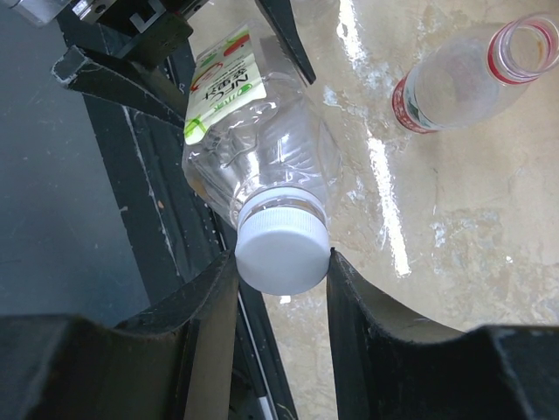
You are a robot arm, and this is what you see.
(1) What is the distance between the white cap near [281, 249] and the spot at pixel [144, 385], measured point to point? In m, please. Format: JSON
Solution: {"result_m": 0.085}
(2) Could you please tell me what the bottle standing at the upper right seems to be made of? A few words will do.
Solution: Clear plastic
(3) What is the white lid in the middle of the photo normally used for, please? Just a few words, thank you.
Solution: Closing a container
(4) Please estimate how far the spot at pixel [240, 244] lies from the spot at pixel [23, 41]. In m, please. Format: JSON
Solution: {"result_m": 0.460}
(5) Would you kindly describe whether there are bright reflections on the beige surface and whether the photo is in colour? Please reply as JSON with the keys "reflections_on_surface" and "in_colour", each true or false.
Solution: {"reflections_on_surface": true, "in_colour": true}
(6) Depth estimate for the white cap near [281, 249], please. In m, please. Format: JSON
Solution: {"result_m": 0.133}
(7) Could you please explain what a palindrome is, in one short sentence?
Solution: A palindrome is a word or phrase that reads the same forwards and backwards.
